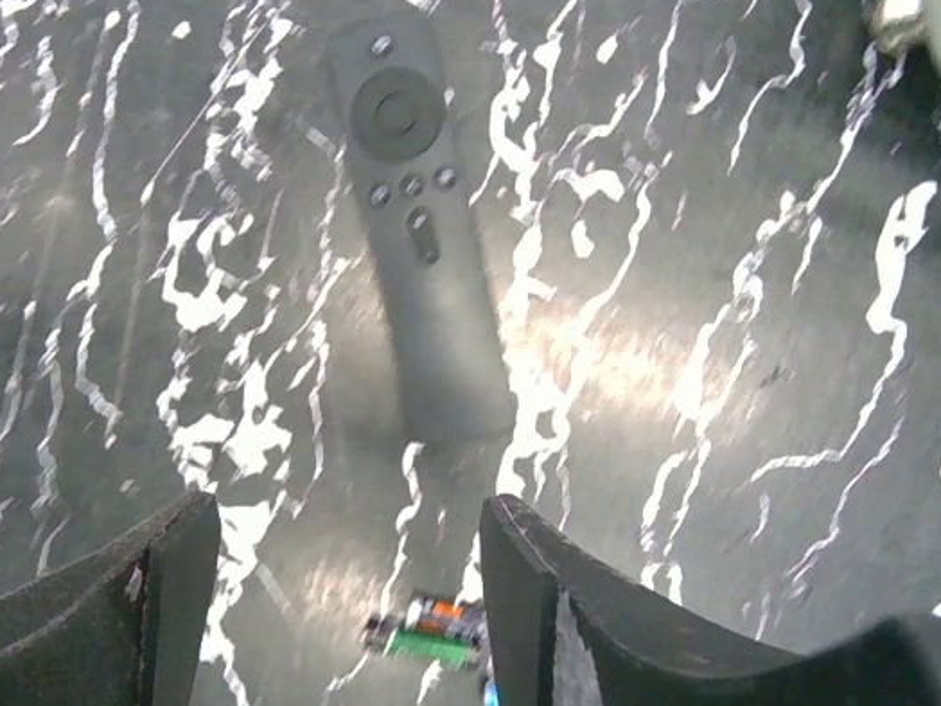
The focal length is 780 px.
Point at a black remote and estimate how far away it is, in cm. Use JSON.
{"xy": [381, 51], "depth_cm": 28.2}
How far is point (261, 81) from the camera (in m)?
0.286
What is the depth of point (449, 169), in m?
0.283
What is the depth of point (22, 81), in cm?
29.1
